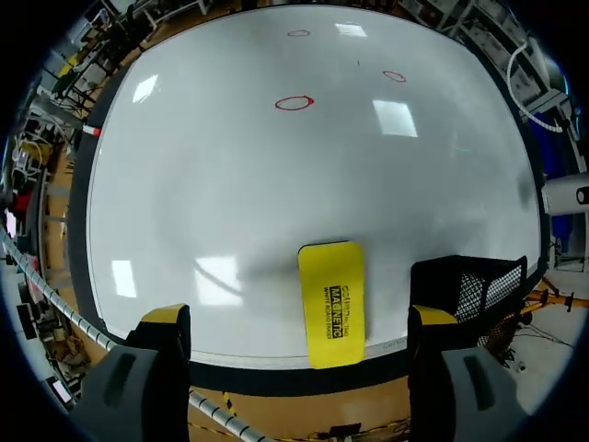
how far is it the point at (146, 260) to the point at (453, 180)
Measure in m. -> 0.363 meters
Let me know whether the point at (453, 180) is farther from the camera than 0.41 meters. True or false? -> false
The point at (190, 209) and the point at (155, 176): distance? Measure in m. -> 0.071 meters
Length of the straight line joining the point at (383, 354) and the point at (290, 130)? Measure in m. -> 0.250 meters
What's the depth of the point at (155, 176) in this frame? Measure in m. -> 0.174 meters
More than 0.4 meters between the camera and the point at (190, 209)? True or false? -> false
